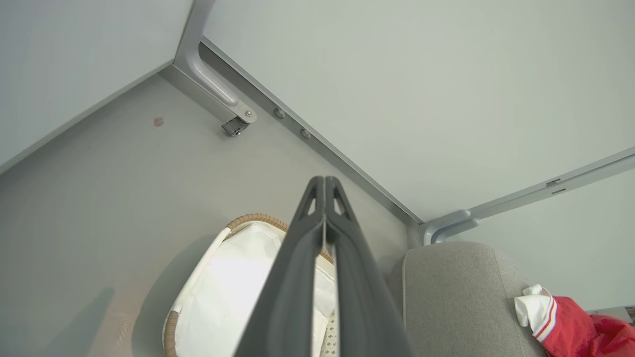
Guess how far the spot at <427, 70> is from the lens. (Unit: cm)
53.0 centimetres, roughly.

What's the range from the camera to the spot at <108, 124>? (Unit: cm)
I'd estimate 43.7 centimetres.

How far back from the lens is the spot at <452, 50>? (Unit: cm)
Its depth is about 49.3 centimetres.

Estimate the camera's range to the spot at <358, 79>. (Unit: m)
About 0.578 metres from the camera.

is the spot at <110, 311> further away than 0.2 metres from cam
Yep.

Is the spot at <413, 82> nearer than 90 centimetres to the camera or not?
Yep.

